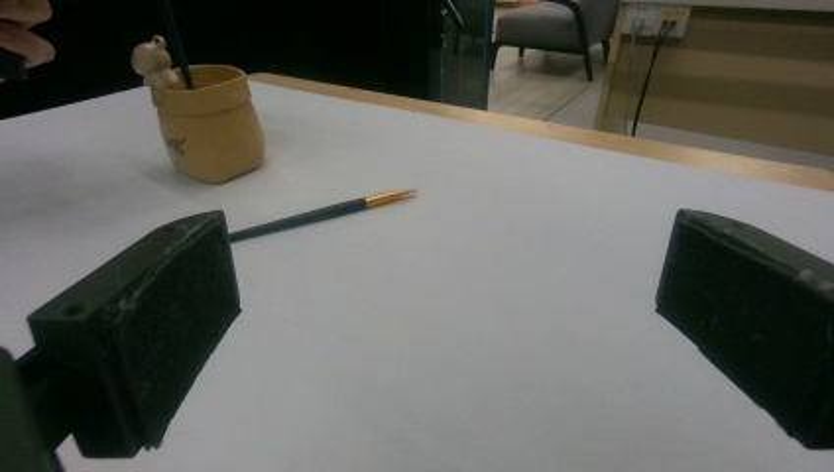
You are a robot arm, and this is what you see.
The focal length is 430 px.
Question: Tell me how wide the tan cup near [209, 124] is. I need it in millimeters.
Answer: 73

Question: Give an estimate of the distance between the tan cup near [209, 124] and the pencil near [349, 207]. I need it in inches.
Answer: 5.1

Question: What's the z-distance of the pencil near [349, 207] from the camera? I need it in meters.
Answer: 0.305

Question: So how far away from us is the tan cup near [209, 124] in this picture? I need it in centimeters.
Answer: 32.4

